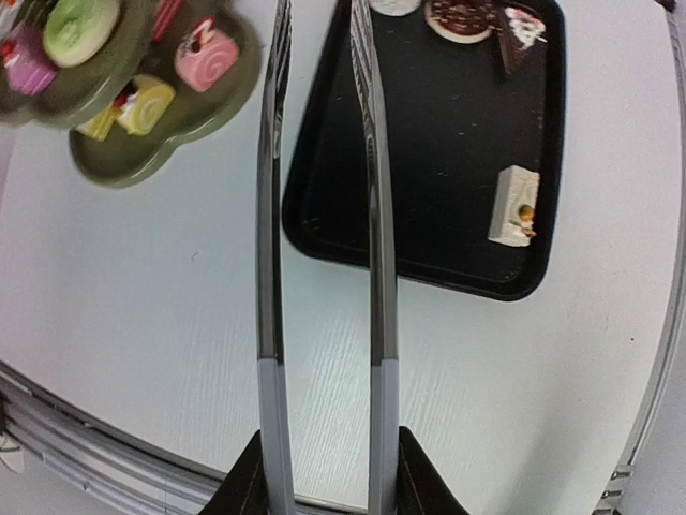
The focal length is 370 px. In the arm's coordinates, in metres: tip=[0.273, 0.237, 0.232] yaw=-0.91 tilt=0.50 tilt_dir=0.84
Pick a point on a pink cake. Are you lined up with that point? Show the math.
Pink cake: at (208, 53)
Going straight down, the gripper lands at: (358, 324)
Gap right in the picture ≈ -0.130 m
Gap up in the picture ≈ 0.249 m
Picture right, in the arm's axes = (cos(yaw), sin(yaw)) = (cos(-0.91), sin(-0.91)) = (0.614, -0.790)
Picture up, in the arm's axes = (-sin(yaw), cos(yaw)) = (0.790, 0.614)
Move = gap right × picture right + gap up × picture up = -0.130 × (0.614, -0.790) + 0.249 × (0.790, 0.614) = (0.117, 0.256) m
Target = tip + move = (0.273, 0.237) + (0.117, 0.256) = (0.390, 0.493) m
Distance to move = √(0.117² + 0.256²) = 0.281 m
Lined up (within 0.02 m)? 0.281 ≥ 0.02, so no
